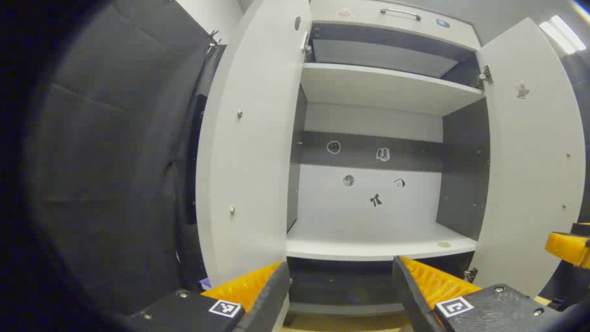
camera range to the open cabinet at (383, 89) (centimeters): 45.9
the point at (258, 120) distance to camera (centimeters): 23.1
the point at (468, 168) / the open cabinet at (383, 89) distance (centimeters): 34.1
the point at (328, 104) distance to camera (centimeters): 60.8
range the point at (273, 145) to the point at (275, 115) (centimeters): 5.1
